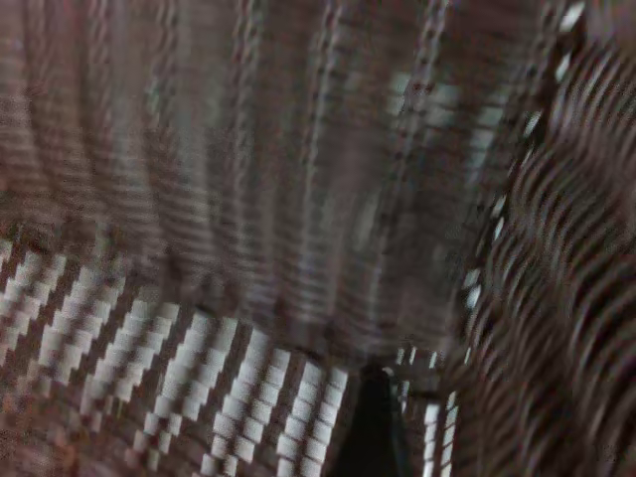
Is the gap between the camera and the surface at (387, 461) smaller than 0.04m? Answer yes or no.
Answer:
no
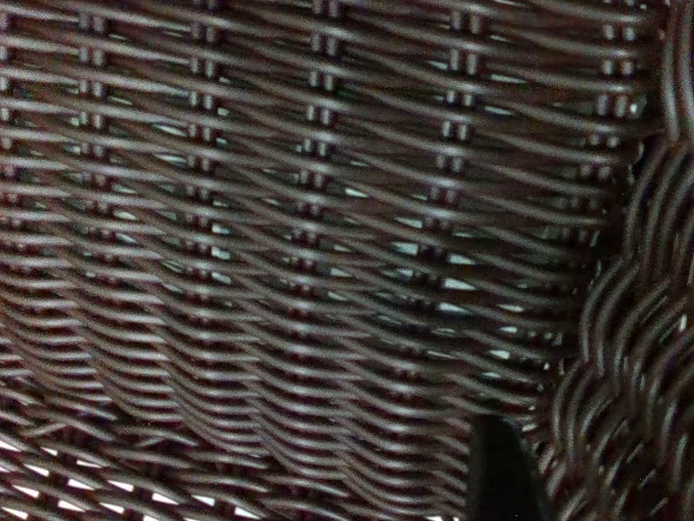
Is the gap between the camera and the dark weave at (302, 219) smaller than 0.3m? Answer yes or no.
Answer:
yes
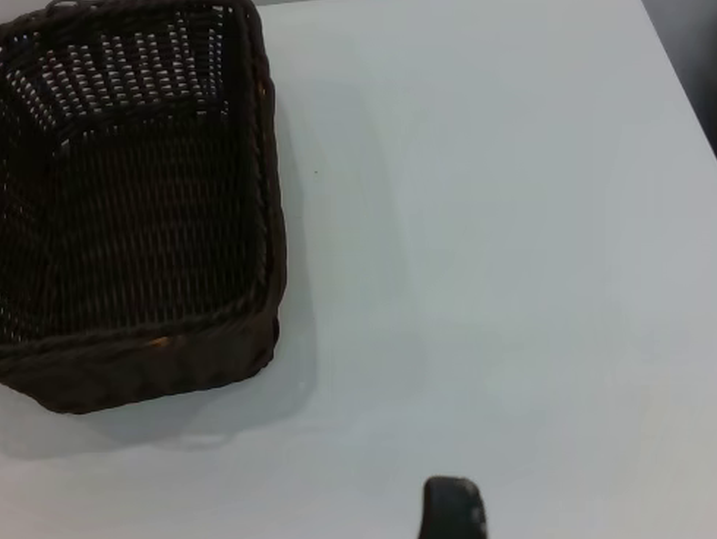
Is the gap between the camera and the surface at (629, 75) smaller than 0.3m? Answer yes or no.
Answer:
no
